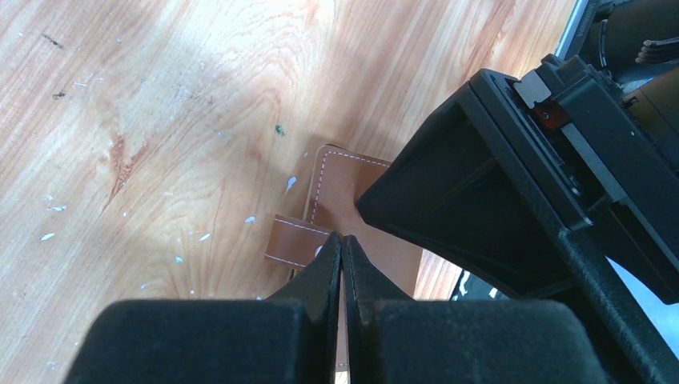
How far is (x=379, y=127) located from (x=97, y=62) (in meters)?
0.129

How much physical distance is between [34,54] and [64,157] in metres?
0.036

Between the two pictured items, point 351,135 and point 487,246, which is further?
point 351,135

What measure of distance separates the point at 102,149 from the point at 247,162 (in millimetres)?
55

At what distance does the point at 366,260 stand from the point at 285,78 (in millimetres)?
101

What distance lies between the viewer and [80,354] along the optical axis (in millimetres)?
31

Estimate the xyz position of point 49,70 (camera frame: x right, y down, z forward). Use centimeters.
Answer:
(-10.5, -4.5, 12.2)

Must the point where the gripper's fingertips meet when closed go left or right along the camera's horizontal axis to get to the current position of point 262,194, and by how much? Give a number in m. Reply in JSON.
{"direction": "left", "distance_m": 0.039}

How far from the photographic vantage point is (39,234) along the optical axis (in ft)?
0.408

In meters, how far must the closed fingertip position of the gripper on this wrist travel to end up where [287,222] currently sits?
0.032

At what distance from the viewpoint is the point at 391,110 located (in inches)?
7.70

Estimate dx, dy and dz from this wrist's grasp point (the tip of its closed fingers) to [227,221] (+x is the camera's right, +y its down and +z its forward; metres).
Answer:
(-0.053, -0.007, 0.007)

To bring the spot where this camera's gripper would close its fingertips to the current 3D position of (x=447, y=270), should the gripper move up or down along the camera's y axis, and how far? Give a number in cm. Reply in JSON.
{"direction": "down", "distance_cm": 3.1}

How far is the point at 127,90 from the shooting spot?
13.3 cm

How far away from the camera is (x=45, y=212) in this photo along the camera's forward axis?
4.90 inches

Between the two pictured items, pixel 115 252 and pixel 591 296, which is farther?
pixel 115 252

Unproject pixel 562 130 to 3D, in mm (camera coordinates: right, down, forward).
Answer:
(63, -19, 99)

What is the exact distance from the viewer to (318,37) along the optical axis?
17.0 centimetres

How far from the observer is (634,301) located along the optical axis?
3.57 inches

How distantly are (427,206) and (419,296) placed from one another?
0.106 meters

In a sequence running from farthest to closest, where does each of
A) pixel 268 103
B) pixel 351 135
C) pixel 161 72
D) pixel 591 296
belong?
pixel 351 135, pixel 268 103, pixel 161 72, pixel 591 296

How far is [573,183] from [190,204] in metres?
0.140

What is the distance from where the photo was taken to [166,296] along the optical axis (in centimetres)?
14.7

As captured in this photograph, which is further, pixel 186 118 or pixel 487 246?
pixel 186 118

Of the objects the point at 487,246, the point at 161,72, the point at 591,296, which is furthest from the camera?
the point at 161,72

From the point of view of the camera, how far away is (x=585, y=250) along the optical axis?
90 mm

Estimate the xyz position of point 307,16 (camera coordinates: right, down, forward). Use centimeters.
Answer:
(-1.8, -8.7, 16.6)
